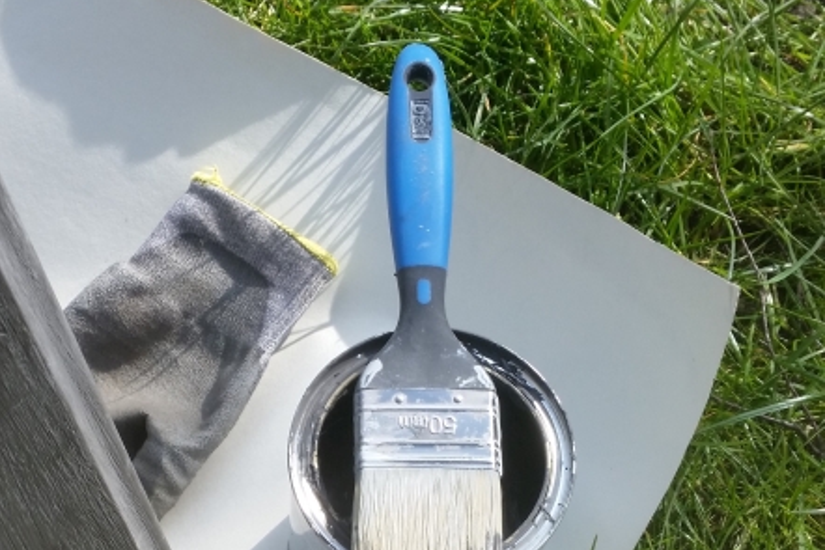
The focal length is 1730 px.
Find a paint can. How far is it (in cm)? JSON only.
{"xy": [335, 500], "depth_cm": 63.5}
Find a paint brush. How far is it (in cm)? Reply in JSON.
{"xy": [424, 412], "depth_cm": 59.2}
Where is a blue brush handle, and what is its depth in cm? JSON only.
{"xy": [419, 161], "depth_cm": 63.9}
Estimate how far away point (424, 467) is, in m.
0.581
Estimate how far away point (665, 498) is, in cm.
73.6
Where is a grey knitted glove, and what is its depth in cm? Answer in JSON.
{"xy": [191, 329], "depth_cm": 72.9}
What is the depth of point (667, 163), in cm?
76.2
